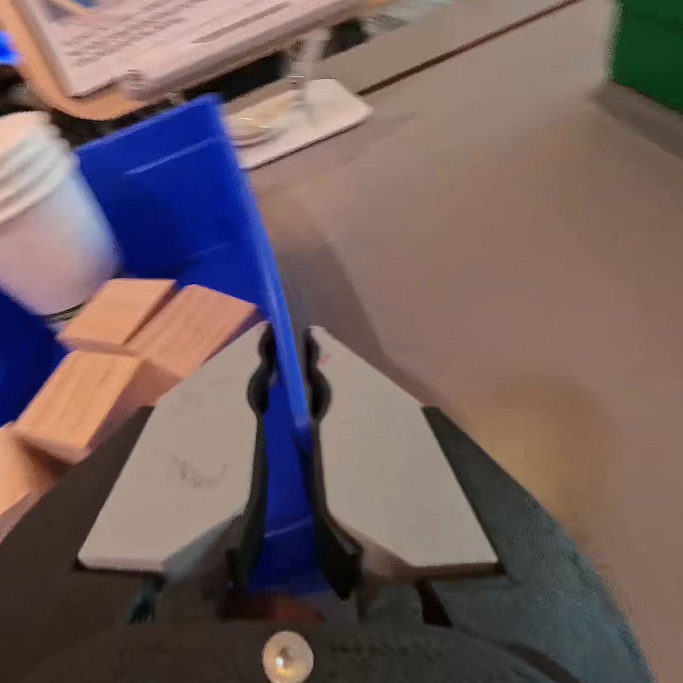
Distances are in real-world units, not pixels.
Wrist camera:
**Question:** What is the distance between the spot at pixel [354, 485] and the spot at pixel [130, 550], measured point to point? Use a full sentence.
**Answer:** A string stretched from the spot at pixel [354, 485] to the spot at pixel [130, 550] would measure 0.039m.

**Question:** Estimate depth: the spot at pixel [388, 483]. Use a full sentence.
**Answer:** The camera sees the spot at pixel [388, 483] at a depth of 0.077m.

**Question:** Which of the spot at pixel [130, 550] and the spot at pixel [97, 131] is at the greater distance from the camera? Use a full sentence.
**Answer:** Between the spot at pixel [97, 131] and the spot at pixel [130, 550], the one that lies farther from the camera is the spot at pixel [97, 131].

**Question:** Is the spot at pixel [354, 485] more than 0.2m from where the picture was taken?
**Answer:** No.

**Question:** If I'm looking through this camera, how far away is the spot at pixel [213, 564]? Use a full sentence.
**Answer:** Looking through the camera, the spot at pixel [213, 564] is about 0.065m away.

**Question:** depth of the spot at pixel [491, 618]
Use a full sentence.
**Answer:** From the viewpoint of this photo, the spot at pixel [491, 618] is 0.058m away.

